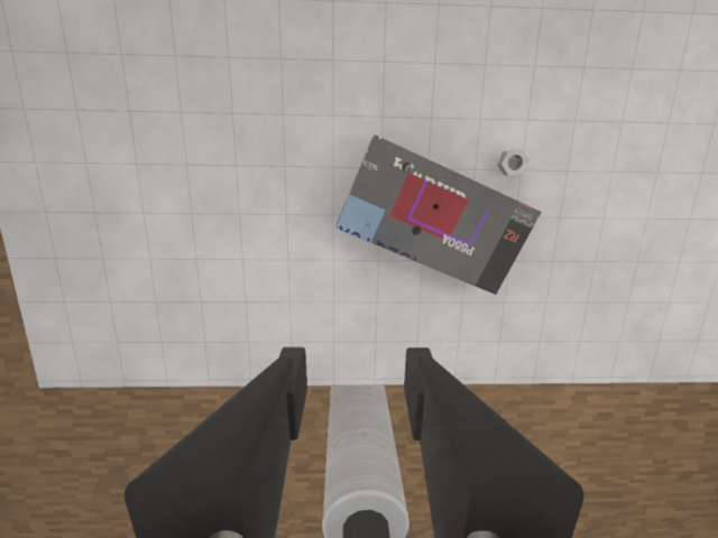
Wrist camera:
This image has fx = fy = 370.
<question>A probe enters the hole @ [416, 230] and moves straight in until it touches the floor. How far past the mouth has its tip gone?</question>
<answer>0.005 m</answer>
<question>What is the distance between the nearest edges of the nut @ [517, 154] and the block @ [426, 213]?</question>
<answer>0.017 m</answer>
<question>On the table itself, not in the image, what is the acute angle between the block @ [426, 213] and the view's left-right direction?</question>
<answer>23°</answer>
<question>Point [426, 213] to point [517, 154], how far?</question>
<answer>0.089 m</answer>
